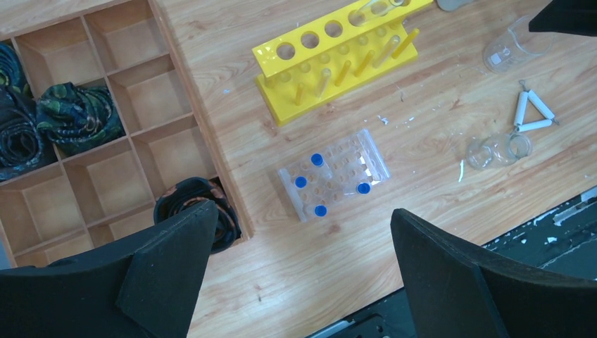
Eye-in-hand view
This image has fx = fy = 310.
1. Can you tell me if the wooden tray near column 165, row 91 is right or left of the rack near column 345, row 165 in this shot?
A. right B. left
B
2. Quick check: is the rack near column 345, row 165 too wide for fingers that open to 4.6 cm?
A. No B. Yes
B
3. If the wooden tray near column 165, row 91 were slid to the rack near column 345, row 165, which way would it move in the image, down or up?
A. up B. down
B
